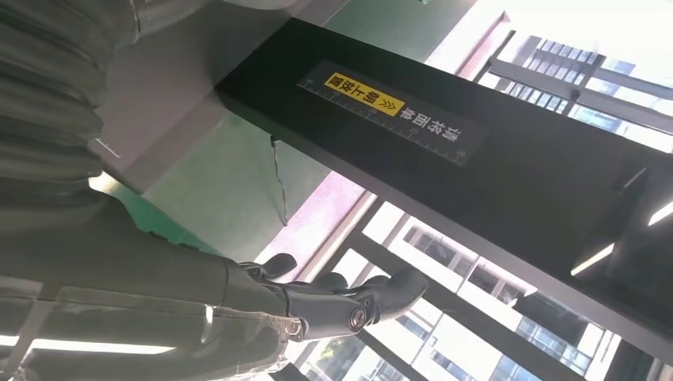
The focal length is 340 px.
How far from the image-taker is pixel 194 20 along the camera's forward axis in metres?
0.32

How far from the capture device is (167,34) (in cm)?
30.4
